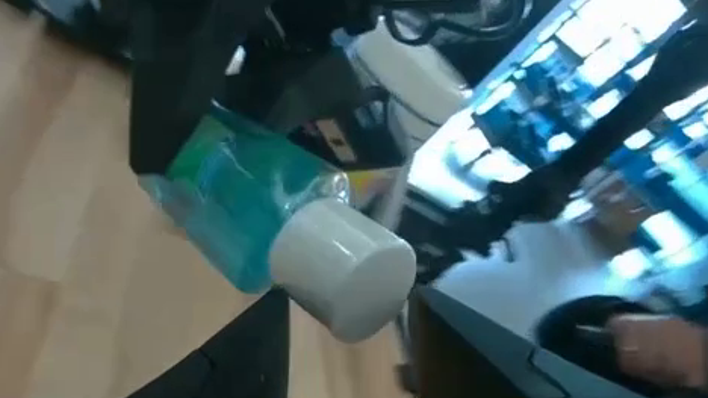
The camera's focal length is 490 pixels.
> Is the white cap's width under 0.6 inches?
no
